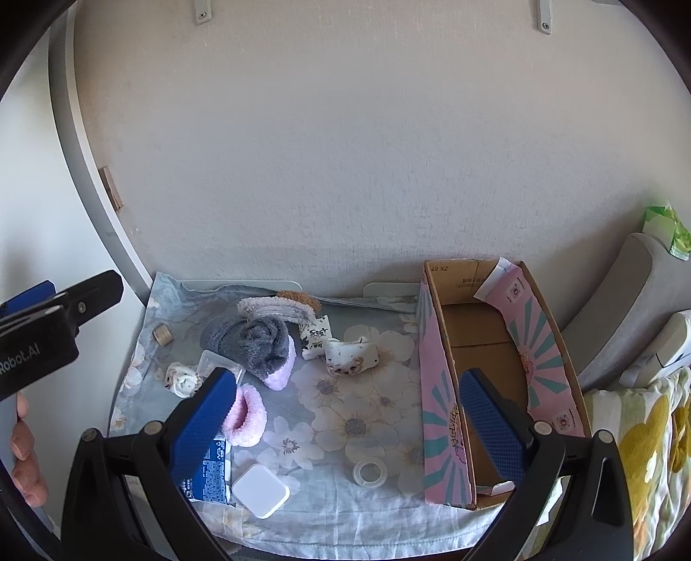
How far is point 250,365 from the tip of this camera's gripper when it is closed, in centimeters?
20.1

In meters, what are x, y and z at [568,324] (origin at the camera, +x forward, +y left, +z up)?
(0.477, -0.544, -0.082)

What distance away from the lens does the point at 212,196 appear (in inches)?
12.13

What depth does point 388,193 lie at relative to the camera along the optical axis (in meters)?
0.303

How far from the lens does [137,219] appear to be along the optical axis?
0.324 metres

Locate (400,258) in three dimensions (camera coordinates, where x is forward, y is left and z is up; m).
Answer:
(0.372, -0.077, 0.047)

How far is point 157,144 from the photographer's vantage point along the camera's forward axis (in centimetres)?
24.3

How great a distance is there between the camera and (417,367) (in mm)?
345

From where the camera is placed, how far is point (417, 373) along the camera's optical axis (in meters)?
0.339

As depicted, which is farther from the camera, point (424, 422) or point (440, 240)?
point (440, 240)

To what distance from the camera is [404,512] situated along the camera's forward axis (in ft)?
0.697

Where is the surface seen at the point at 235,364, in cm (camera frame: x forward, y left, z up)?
(29.2, 13.6, -8.9)

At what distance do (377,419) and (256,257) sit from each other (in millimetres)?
286

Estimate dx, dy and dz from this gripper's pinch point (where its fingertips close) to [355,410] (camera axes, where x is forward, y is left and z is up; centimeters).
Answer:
(17.8, -1.0, -11.3)

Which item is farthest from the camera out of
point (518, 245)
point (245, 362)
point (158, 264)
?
point (158, 264)

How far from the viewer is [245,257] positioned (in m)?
0.385

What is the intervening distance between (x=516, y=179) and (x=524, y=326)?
20.8 cm

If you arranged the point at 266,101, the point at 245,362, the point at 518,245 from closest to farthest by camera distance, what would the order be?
the point at 266,101, the point at 245,362, the point at 518,245

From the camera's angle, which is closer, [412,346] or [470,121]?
[470,121]

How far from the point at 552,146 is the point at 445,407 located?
1.140 ft

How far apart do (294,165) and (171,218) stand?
216 millimetres

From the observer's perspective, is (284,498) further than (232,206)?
No

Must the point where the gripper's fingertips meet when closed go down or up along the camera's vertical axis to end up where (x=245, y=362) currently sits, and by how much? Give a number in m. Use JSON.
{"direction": "down", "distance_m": 0.048}

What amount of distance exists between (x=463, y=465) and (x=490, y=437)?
14.4 centimetres

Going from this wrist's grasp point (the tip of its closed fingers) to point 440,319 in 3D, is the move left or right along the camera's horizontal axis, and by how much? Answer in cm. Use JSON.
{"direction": "right", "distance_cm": 10.4}

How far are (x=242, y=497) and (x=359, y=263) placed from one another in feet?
1.158

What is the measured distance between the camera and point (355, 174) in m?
0.288
